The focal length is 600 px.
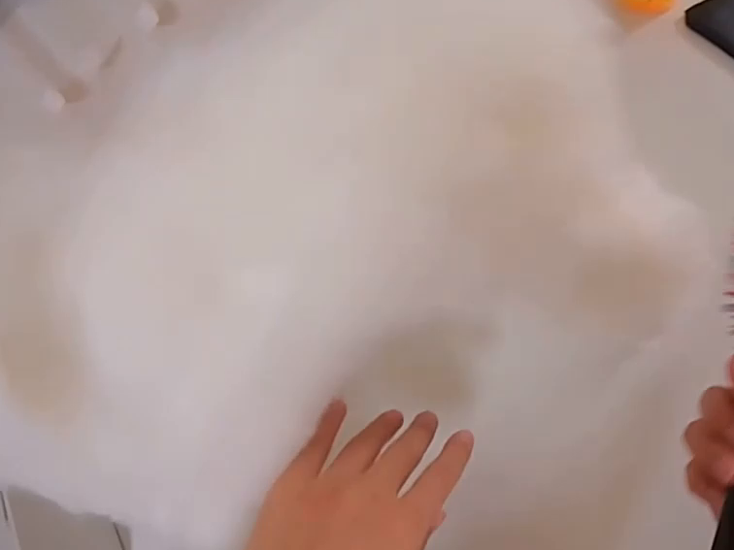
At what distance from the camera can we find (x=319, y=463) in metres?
0.28

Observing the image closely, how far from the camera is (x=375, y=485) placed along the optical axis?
0.26 meters

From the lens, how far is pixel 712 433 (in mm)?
227

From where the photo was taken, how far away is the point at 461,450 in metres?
0.30

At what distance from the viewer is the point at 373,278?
0.23 metres

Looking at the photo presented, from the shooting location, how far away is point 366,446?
0.29 m

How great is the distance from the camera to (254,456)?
0.26 metres
